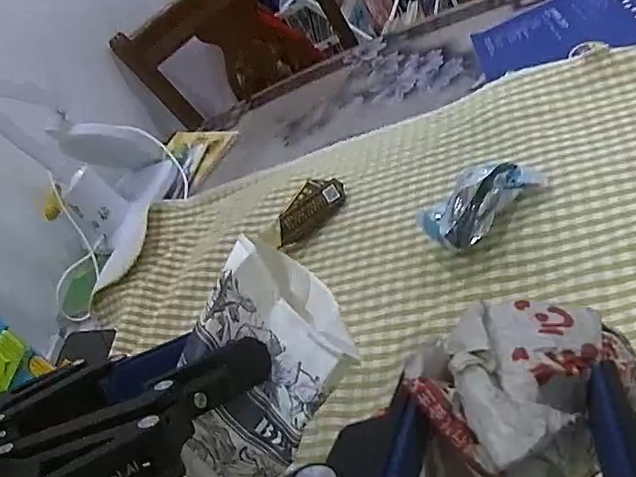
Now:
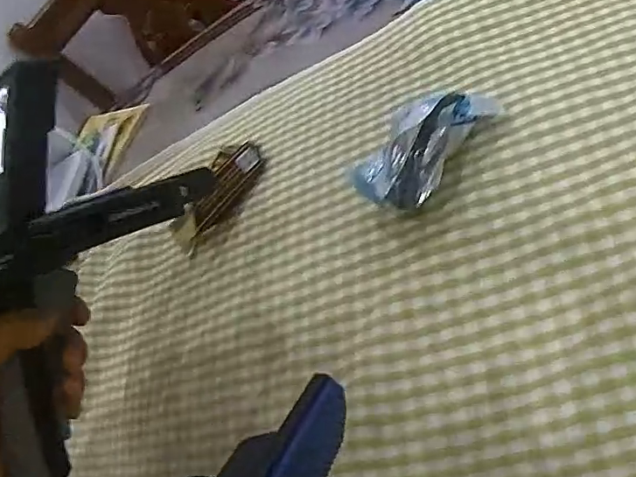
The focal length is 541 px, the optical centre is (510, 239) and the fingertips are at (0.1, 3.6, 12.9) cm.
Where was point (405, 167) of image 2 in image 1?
[463, 215]
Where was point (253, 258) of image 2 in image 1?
[327, 272]
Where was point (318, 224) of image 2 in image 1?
[386, 253]
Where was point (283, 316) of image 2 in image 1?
[348, 320]
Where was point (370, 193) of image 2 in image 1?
[433, 233]
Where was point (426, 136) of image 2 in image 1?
[483, 193]
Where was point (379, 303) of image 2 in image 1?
[428, 317]
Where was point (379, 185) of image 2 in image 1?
[441, 227]
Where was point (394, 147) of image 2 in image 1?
[456, 199]
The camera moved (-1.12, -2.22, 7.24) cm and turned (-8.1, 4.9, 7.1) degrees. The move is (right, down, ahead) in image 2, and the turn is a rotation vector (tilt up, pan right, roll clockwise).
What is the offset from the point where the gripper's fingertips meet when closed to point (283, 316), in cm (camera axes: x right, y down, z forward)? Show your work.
Same point in image 1: (348, 320)
Lens distortion: significant, but it mostly cancels in the depth
Without the rotation = (348, 320) rotated by (8.1, -4.9, -7.1) degrees = (306, 267)
Parallax in y = 267 - 316 = -49 px
Pixels from centre = 267 - 239 = 28 px
Depth = (focal length * move down - pixels from centre * move ahead) / parallax = (541 * (-2.22) - 28 * 7.24) / (-49) = (-1201.02 - 202.72) / (-49) = -1403.74 / (-49) = 28.6 cm
Right of the camera ≈ -12.9 cm
Down from the camera ≈ 4.4 cm
From the fingertips = (right, down, depth) - fingertips = (-12.9, 4.4, 28.6) - (0.1, 3.6, 12.9) = (-13.0, 0.8, 15.7) cm
Would the fingertips close on that exact spot? no
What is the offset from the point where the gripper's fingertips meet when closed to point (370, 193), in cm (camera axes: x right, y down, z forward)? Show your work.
Same point in image 1: (433, 233)
Lens distortion: small
Without the rotation = (433, 233) rotated by (8.1, -4.9, -7.1) degrees = (379, 168)
Parallax in y = 168 - 193 = -25 px
Pixels from centre = 168 - 239 = -71 px
Depth = (focal length * move down - pixels from centre * move ahead) / parallax = (541 * (-2.22) - (-71) * 7.24) / (-25) = (-1201.02 - (-514.04)) / (-25) = -686.98 / (-25) = 27.5 cm
Right of the camera ≈ -7.3 cm
Down from the camera ≈ -2.4 cm
From the fingertips = (right, down, depth) - fingertips = (-7.3, -2.4, 27.5) - (0.1, 3.6, 12.9) = (-7.4, -6.0, 14.6) cm
Would the fingertips close on that exact spot? no
